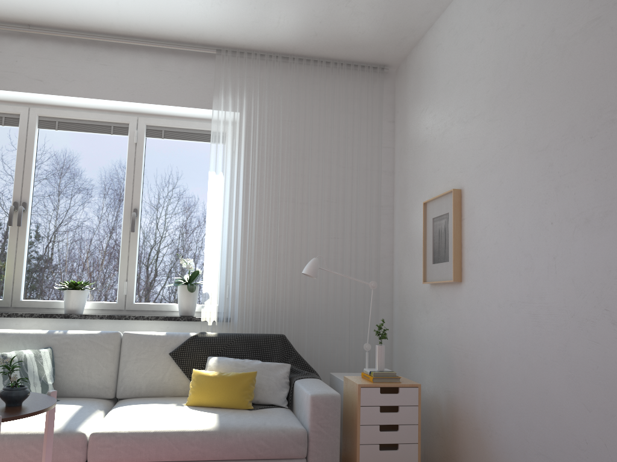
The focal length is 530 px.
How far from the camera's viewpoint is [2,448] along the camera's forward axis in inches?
95.0

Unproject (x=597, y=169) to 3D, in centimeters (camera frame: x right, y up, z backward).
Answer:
(106, 26, -195)

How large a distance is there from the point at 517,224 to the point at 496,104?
657mm

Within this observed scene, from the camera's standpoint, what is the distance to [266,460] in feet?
8.67

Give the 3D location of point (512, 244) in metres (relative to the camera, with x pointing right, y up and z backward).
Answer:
(0.95, -0.02, -2.48)

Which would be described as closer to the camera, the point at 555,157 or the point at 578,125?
the point at 578,125

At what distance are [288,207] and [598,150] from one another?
2.28 metres

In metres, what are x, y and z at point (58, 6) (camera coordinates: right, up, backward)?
(-1.61, 1.51, -3.44)

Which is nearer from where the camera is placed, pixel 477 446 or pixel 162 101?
pixel 477 446

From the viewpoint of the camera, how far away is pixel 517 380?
2.39m

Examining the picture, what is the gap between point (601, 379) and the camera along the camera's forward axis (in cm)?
189

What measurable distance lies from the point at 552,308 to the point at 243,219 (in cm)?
223

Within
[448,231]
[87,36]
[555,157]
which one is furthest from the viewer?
[87,36]

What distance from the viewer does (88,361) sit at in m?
3.22

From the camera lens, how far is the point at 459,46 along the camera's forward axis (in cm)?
313

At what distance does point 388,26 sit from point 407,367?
2.32 m

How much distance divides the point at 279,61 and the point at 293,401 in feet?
7.97

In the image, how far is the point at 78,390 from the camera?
3168 mm

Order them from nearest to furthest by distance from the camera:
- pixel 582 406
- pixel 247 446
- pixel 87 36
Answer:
1. pixel 582 406
2. pixel 247 446
3. pixel 87 36

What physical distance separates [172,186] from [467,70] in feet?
7.45

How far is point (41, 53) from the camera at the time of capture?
12.3 ft

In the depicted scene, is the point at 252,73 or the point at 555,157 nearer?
the point at 555,157

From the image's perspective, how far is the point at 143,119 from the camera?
4037 millimetres
